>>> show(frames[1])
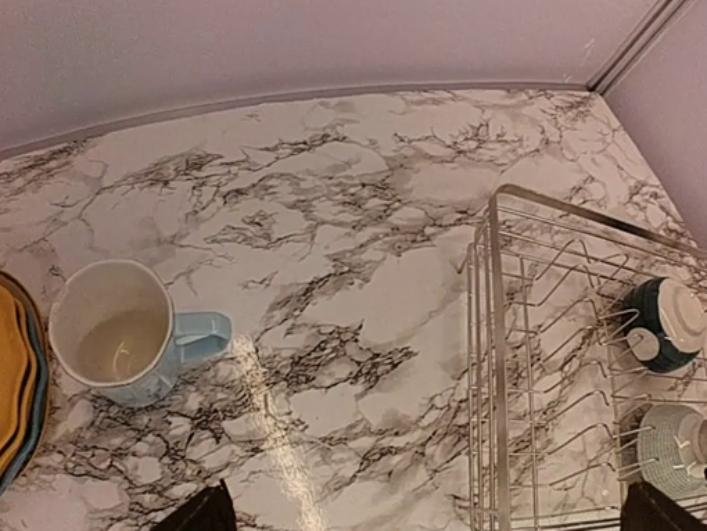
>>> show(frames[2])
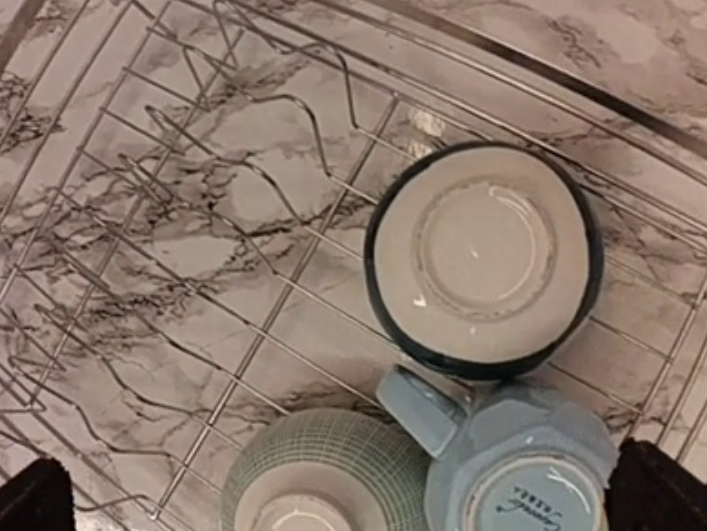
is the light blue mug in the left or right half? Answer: right
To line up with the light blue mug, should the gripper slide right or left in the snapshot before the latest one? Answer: left
